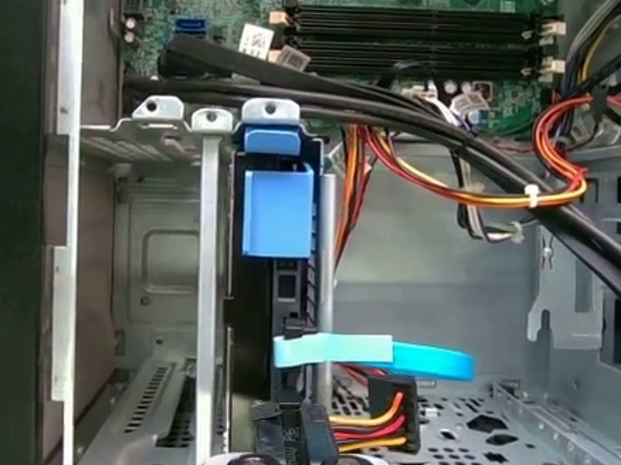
Tell me which of the spot at (x=268, y=217) and the spot at (x=168, y=319) is more distant from the lens. Reply in plain English.
Answer: I'd go with the spot at (x=168, y=319).
distance camera the spot at (x=394, y=122)
Roughly is fine. Reply in plain English.
Answer: About 25cm from the camera.
Give the depth of the spot at (x=434, y=57) relative to the camera. Roughly is fine. Reply in plain English.
Answer: It's about 31cm away.
Has the spot at (x=31, y=90) got more than 10cm of space between it and the camera? Answer yes or no.
Answer: yes
Under 20cm from the camera, the spot at (x=75, y=102)? Answer yes or no.
Answer: yes
Estimate how far from the lens the spot at (x=377, y=265) is. Roughly is fine. Reply in plain English.
Answer: 34cm or so.
Tell me how far it is between the spot at (x=168, y=319) and the spot at (x=75, y=102). Roughly is fine. Reply in plain English.
Answer: 19cm or so.
